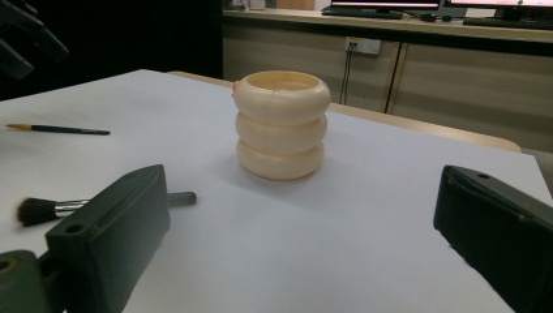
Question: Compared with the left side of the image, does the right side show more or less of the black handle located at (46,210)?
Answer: less

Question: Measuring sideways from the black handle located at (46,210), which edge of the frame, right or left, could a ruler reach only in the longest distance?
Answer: right

